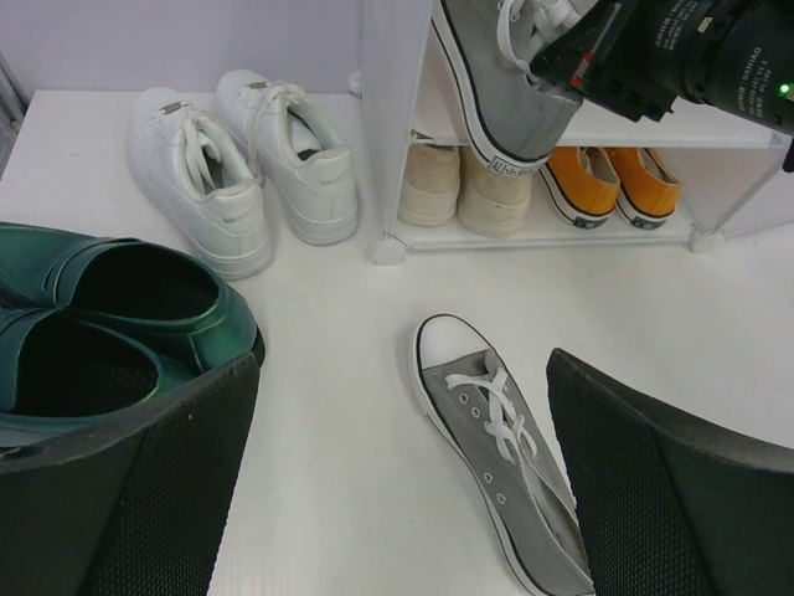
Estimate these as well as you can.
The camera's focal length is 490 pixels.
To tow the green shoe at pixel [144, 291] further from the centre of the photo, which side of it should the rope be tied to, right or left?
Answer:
left
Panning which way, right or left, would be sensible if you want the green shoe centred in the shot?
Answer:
left
